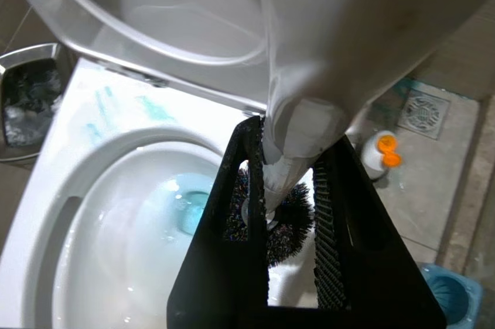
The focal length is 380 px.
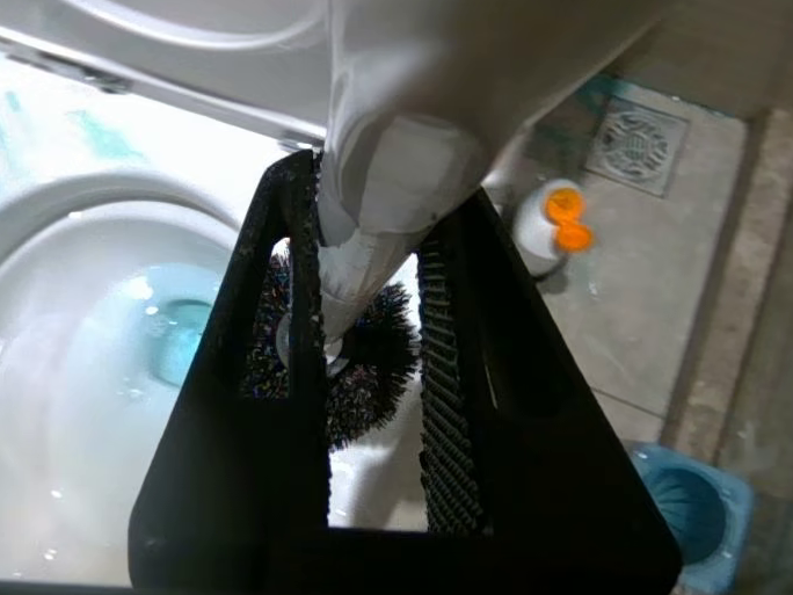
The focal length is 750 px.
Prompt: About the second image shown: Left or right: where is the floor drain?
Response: Right.

